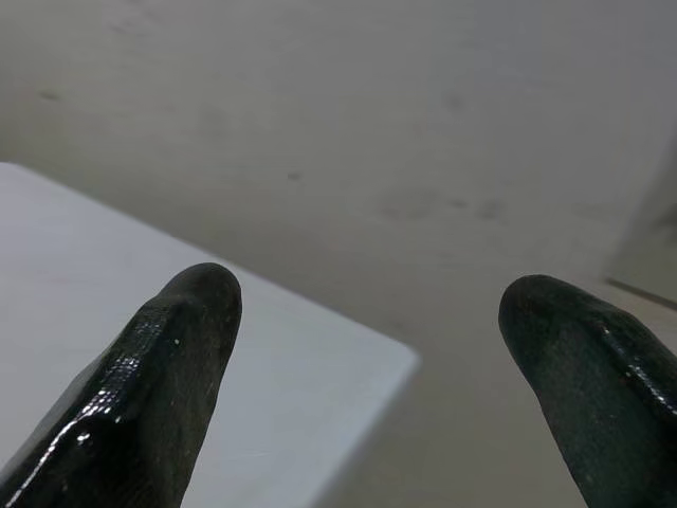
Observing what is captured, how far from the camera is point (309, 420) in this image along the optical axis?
28.1 cm

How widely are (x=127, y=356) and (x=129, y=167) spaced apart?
0.847m

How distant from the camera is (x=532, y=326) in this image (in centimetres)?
8.9

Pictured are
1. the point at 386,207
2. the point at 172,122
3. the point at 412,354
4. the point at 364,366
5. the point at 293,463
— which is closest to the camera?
the point at 293,463

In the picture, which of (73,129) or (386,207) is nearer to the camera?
(386,207)

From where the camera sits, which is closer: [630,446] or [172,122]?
[630,446]

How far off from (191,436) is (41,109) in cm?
99.9

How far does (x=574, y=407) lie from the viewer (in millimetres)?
75

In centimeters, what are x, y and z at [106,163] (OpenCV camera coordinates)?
(-45.1, -17.6, 81.0)

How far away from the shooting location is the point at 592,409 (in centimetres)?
7.0

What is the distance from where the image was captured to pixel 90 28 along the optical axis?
783 mm

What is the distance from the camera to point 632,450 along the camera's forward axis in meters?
0.062

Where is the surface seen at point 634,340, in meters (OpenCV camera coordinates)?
(0.047, 0.014, 0.068)

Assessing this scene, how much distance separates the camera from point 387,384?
34.4 centimetres

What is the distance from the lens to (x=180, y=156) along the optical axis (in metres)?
0.774

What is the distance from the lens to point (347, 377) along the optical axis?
13.36 inches

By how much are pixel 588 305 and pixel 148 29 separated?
0.888m

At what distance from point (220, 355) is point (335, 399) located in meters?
0.236

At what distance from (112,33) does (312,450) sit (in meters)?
0.844

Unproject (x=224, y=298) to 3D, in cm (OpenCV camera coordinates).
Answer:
(-2.5, 0.9, 9.1)

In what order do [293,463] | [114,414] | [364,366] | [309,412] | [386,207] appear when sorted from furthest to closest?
[386,207], [364,366], [309,412], [293,463], [114,414]

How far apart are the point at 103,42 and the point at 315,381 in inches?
31.30

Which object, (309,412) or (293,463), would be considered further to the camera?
(309,412)
